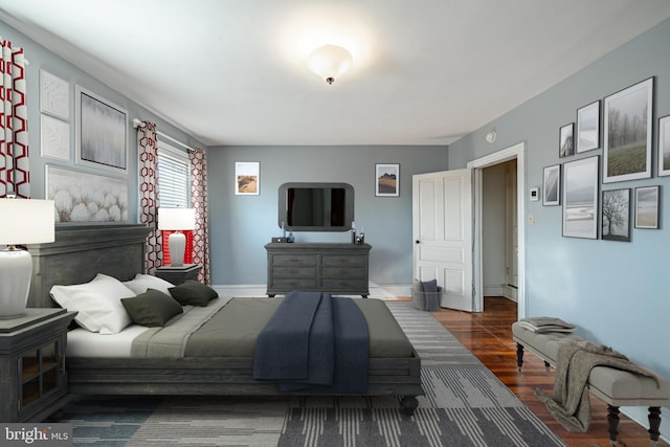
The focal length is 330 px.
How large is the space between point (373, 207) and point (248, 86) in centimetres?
301

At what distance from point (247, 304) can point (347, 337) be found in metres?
1.26

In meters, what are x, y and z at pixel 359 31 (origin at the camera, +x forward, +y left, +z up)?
(2.17, -0.16, 1.27)

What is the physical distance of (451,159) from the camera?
543 centimetres

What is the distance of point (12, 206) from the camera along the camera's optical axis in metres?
1.73

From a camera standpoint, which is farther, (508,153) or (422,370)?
(508,153)

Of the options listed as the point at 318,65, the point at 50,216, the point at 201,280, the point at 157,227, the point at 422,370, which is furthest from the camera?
the point at 201,280

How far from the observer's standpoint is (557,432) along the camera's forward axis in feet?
6.63

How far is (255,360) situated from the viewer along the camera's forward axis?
2.09 metres

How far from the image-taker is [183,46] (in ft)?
7.77

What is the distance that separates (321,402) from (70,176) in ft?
8.70

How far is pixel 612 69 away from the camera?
2426 mm

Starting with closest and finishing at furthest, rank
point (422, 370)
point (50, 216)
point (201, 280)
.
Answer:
point (50, 216) < point (422, 370) < point (201, 280)

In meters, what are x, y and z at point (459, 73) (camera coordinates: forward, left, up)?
(2.82, -1.07, 1.29)

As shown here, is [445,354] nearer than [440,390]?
No

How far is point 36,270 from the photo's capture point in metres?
2.19

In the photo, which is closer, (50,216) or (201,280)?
(50,216)

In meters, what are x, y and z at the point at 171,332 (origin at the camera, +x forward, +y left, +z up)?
(2.22, 1.12, -0.74)

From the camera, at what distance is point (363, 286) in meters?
4.83

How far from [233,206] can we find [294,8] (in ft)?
12.9

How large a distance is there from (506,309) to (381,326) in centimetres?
318

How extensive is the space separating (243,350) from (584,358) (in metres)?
2.18

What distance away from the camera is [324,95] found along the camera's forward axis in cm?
332
